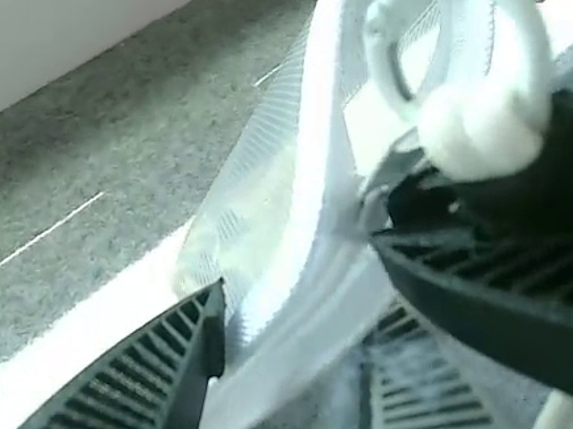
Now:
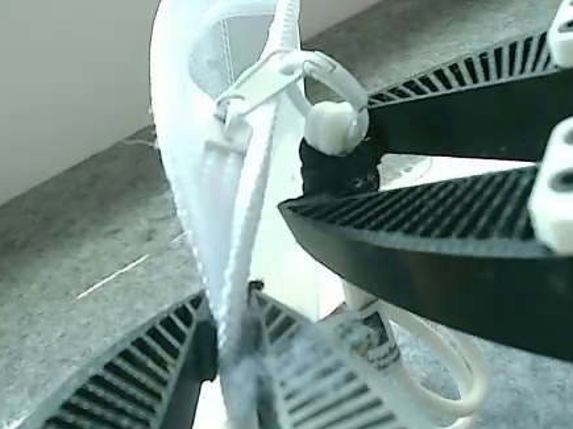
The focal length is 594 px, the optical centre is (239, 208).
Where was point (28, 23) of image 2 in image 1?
out of view
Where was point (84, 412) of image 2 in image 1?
on the gripper
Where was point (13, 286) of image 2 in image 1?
out of view
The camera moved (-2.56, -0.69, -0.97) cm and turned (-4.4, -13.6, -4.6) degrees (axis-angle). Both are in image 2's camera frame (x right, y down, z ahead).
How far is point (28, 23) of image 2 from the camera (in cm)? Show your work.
Match in image 1: out of view, so can't triangulate
Depth ≈ 54.4 cm
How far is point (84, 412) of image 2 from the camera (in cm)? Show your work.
Match in image 1: it moves with the camera, so can't triangulate
Depth ≈ 10.1 cm
